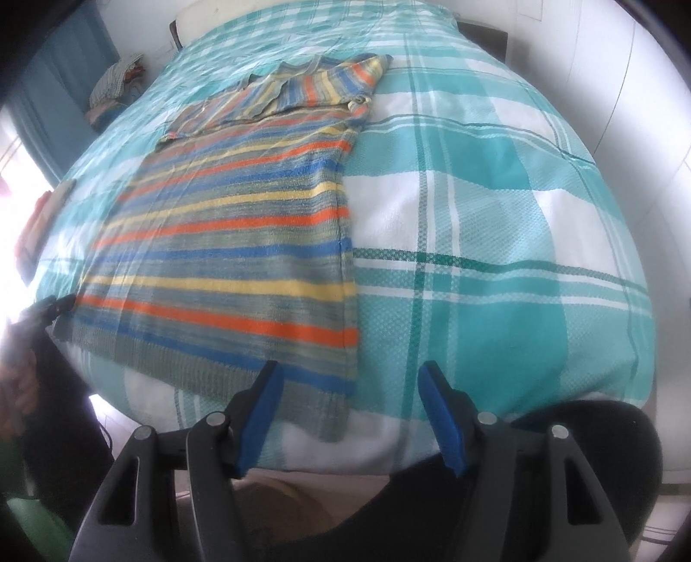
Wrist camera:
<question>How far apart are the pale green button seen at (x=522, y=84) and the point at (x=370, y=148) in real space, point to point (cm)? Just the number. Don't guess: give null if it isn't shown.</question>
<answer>null</answer>
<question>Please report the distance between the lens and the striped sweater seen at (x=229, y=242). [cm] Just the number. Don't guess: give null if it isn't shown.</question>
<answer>18.1</answer>
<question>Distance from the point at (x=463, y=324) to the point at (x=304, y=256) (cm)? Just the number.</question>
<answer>10.3</answer>
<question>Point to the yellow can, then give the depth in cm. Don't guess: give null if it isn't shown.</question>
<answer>null</answer>
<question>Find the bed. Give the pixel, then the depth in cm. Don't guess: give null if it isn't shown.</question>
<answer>(x=497, y=216), 15.8 cm</answer>
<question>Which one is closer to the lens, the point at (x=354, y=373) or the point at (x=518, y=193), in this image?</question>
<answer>point at (x=354, y=373)</answer>
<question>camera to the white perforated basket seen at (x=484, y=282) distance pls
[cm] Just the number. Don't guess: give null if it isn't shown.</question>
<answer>null</answer>
